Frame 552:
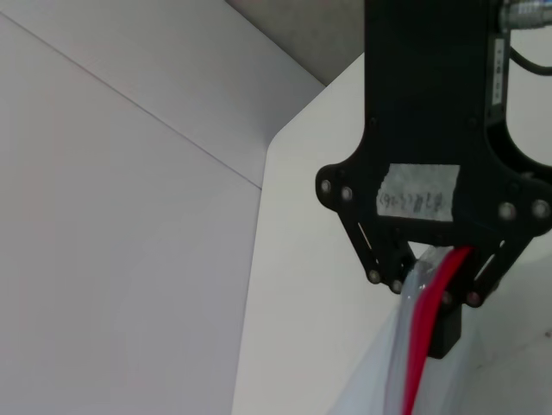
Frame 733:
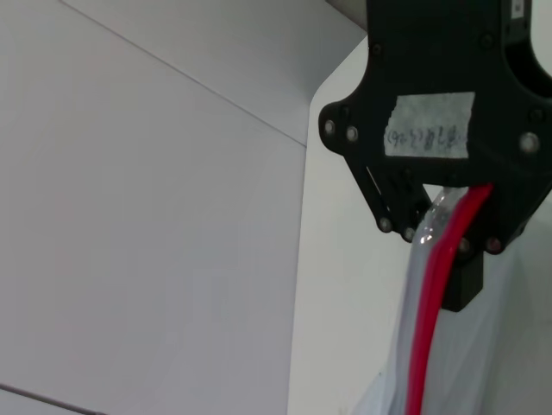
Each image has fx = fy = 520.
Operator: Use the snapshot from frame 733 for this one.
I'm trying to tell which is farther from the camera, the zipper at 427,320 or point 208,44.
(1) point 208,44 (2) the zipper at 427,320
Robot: 1
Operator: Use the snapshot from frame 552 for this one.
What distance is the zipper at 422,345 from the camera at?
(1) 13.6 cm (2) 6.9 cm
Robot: 1
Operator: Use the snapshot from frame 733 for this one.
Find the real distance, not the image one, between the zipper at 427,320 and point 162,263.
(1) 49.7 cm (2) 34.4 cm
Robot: 2
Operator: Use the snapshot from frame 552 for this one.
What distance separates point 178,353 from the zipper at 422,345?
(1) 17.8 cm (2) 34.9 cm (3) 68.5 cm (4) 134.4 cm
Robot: 2
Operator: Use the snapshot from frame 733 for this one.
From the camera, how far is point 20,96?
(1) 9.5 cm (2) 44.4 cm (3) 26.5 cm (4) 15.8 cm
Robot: 2
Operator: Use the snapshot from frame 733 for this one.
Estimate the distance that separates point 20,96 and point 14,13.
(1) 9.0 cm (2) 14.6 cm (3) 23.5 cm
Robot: 1
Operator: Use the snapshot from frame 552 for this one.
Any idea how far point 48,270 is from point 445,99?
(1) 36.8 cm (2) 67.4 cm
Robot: 1
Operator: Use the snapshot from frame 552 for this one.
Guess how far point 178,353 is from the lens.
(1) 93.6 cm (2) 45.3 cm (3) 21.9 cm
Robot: 2
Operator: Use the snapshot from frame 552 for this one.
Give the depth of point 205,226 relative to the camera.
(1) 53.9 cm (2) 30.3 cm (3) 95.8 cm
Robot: 1
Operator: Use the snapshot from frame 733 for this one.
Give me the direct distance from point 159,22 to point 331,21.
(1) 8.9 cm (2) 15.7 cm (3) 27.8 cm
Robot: 3
